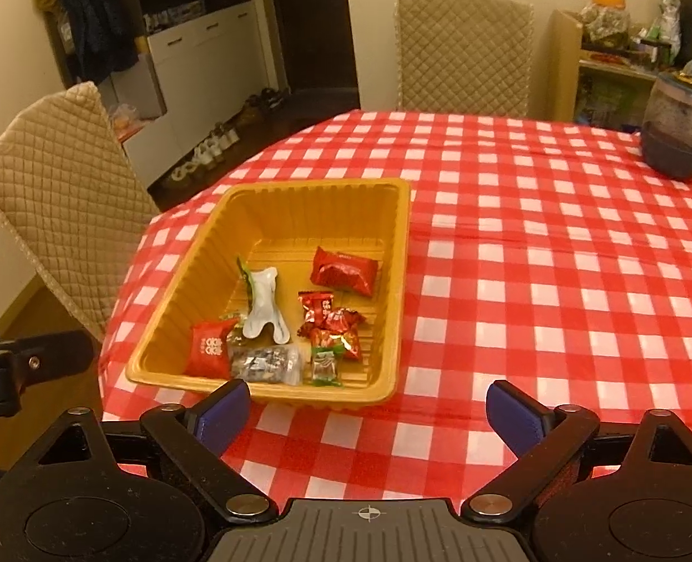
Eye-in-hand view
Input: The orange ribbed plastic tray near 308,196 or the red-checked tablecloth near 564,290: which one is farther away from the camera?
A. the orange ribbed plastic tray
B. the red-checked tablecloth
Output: A
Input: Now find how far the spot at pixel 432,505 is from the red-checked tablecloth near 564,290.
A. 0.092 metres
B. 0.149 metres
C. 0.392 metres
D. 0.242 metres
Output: C
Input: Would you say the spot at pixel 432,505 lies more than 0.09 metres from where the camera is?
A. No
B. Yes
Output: A
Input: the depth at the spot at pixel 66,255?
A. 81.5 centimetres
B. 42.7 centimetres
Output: A
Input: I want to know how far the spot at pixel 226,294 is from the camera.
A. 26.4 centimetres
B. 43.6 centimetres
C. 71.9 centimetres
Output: B
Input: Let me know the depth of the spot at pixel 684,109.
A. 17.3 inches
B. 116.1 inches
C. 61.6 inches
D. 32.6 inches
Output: A
